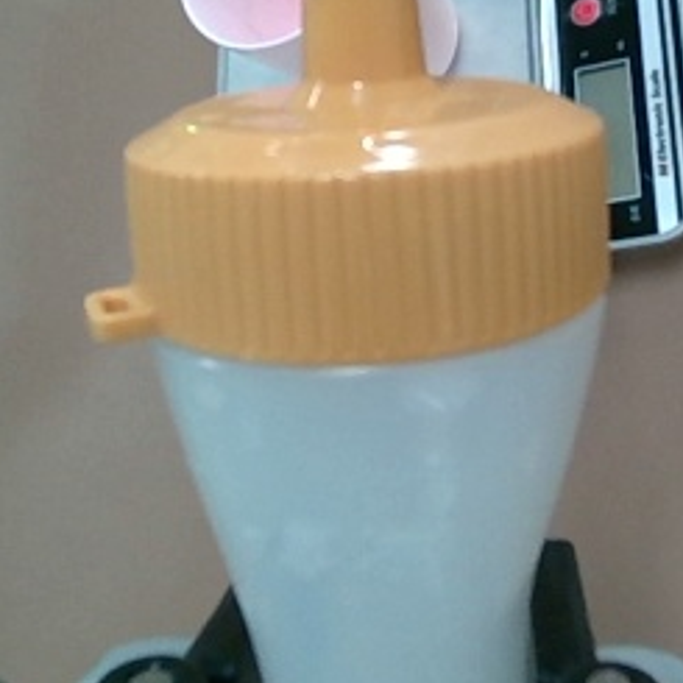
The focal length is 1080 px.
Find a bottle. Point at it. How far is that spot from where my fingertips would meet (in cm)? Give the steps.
Where the fingertips would meet: pixel (420, 601), depth ≈ 16.4 cm
Bottle: pixel (369, 243), depth ≈ 9.6 cm
Ahead = object depth − fingertip depth = 9.6 − 16.4 = -6.8 cm
Right of the fingertips ≈ 0.0 cm
Down from the fingertips ≈ -5.7 cm
Distance = √(ahead² + right² + down²) = √((-6.8)² + 0.0² + (-5.7)²) = 8.9 cm
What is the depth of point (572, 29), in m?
0.41
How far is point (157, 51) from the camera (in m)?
0.53
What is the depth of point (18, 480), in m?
0.49
